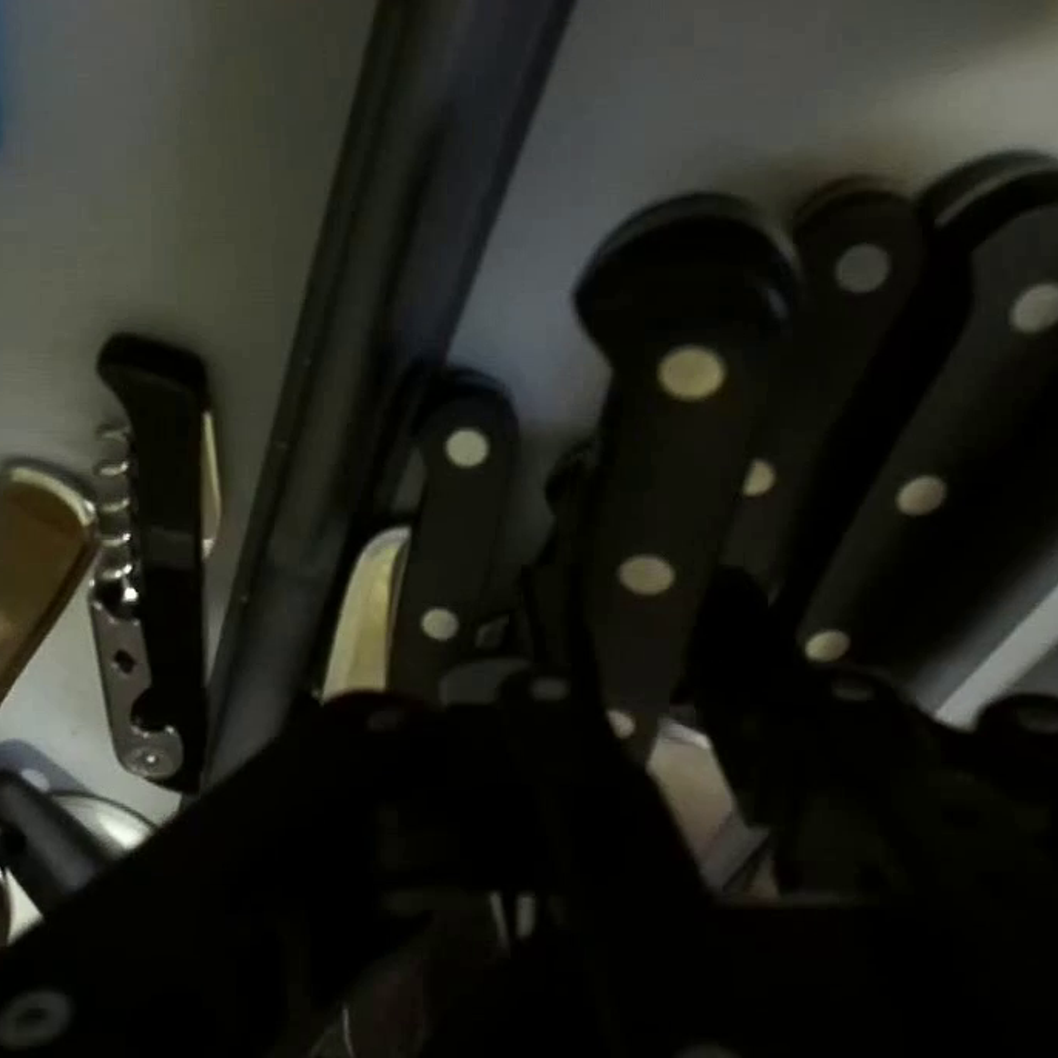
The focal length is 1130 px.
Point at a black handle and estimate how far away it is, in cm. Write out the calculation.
Position in the image: (466, 438)
Endpoints: (413, 533), (494, 544)
Size in pixels = sqrt((494 - 413)**2 + (544 - 533)**2) = 82 px
Real size ~ 1.5 cm
Distance = focal length * real size / size in pixels = 1130 * 1.5 / 82 = 20.7 cm
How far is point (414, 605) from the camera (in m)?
0.221
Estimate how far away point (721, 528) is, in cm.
14.7
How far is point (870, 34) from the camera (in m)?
0.155
